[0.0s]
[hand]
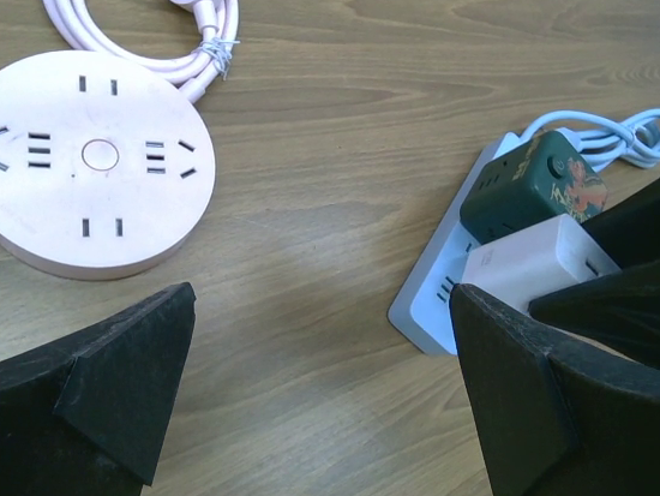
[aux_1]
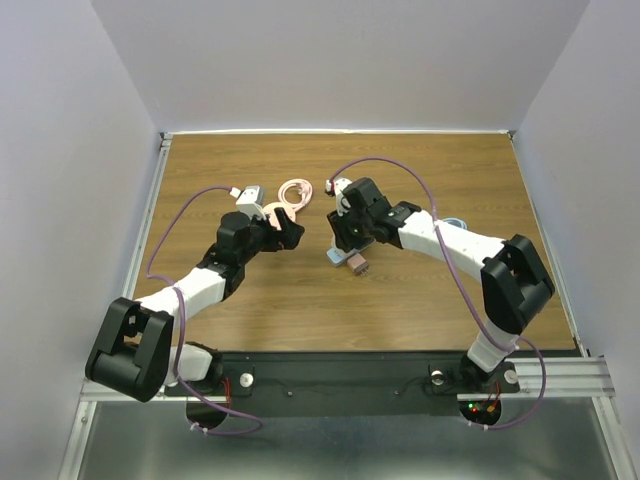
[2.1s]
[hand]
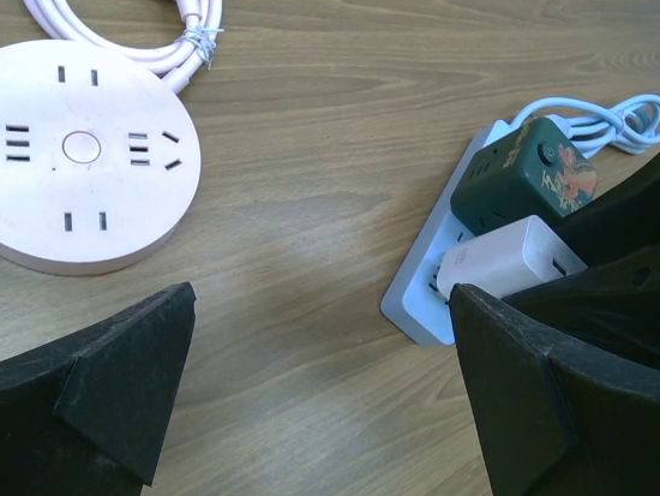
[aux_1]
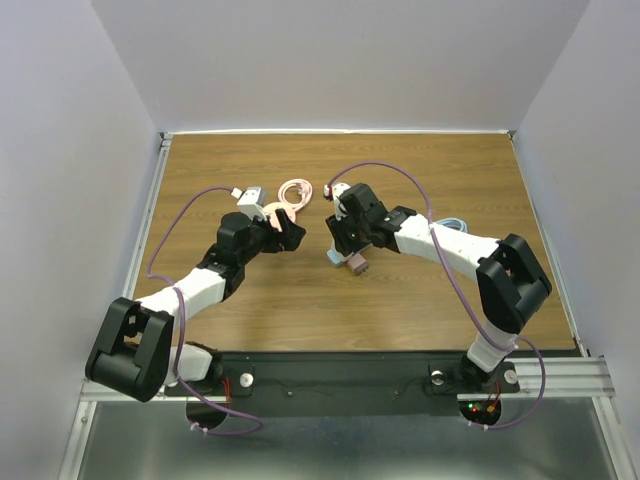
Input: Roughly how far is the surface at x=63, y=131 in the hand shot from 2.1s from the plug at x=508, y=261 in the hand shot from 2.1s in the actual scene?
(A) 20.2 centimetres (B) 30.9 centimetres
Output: (A)
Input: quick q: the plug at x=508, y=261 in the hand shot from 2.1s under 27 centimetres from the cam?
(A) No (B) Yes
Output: (B)
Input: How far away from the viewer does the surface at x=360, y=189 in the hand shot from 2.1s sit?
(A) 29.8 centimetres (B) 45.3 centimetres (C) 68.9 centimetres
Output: (A)
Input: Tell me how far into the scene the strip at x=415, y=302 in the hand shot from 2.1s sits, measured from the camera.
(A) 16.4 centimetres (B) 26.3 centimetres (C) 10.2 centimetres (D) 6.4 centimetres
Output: (B)
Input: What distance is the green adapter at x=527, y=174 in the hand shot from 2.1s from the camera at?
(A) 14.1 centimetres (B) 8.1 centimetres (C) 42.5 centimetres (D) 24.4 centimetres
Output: (D)
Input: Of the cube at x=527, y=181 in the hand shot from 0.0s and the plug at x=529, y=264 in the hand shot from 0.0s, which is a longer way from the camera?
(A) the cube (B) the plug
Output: (A)
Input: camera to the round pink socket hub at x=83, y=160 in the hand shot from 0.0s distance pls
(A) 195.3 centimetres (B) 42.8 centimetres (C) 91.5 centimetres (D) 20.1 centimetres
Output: (D)
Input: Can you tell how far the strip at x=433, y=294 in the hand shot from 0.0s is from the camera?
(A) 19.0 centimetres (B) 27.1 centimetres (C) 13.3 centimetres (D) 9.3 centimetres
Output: (B)
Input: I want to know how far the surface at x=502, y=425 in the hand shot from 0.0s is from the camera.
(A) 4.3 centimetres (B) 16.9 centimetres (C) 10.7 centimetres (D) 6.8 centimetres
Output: (C)
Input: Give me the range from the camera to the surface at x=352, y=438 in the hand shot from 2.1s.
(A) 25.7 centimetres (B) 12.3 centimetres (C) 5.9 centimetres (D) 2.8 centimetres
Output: (A)
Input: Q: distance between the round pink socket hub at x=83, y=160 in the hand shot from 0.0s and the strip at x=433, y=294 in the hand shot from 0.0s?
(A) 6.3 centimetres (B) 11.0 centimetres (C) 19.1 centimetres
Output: (C)
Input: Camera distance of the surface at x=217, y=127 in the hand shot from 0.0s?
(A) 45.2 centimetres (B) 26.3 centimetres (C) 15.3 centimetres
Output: (B)
